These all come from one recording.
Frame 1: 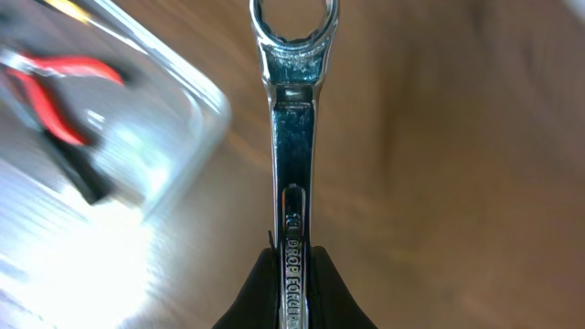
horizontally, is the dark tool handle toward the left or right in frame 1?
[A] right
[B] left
[B] left
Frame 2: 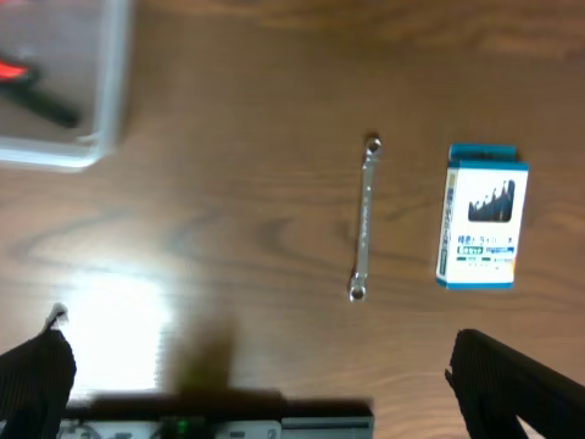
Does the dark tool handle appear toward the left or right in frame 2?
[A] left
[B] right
[A] left
